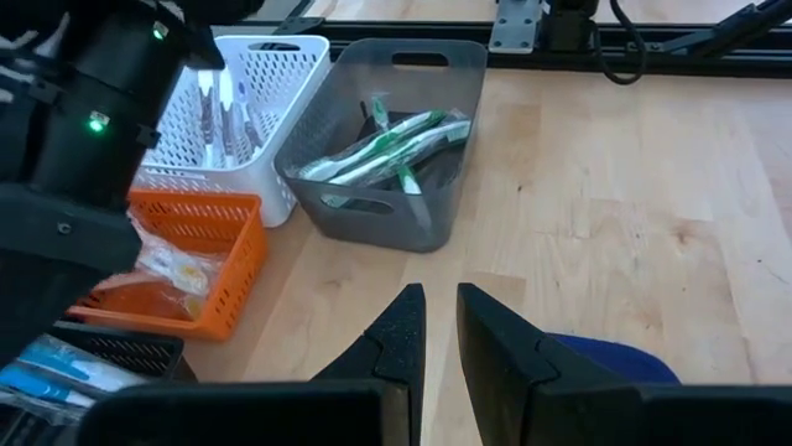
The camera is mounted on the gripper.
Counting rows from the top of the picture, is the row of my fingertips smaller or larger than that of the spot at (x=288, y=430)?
The row number is smaller for the fingertips.

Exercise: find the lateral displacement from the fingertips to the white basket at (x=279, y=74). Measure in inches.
Just about 5.7 in to the left.

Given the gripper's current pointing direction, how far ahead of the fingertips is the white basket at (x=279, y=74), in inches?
14.7 in more.

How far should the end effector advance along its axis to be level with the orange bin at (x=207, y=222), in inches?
8.9 in or so.

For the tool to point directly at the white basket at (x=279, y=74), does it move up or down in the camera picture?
Up, as the camera sees it.

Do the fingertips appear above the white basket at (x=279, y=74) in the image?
No.

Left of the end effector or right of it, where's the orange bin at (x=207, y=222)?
That's left.

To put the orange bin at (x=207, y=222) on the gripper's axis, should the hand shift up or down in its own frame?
You'd move down.

